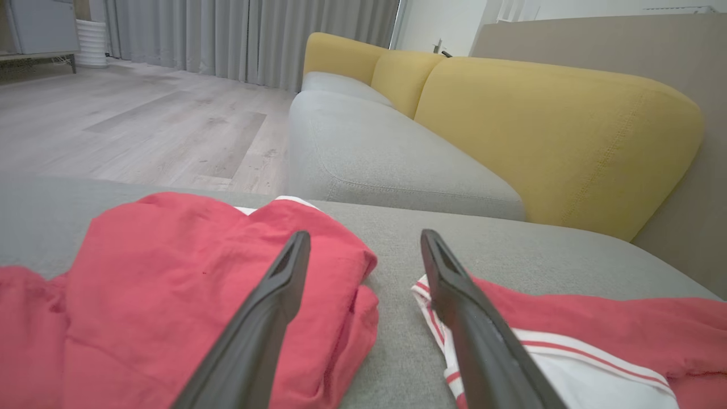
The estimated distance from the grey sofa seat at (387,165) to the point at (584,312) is 18.1 in.
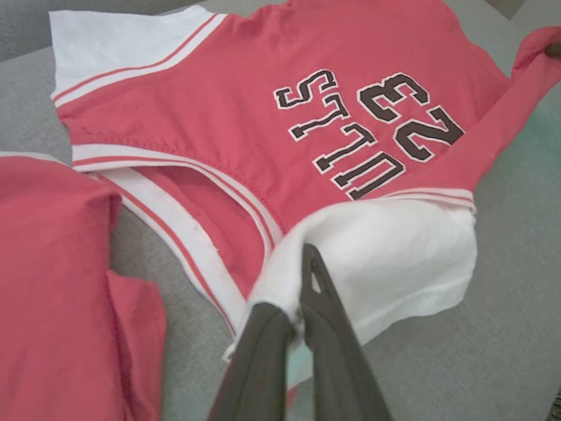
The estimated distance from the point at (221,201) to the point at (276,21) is 8.0 in.
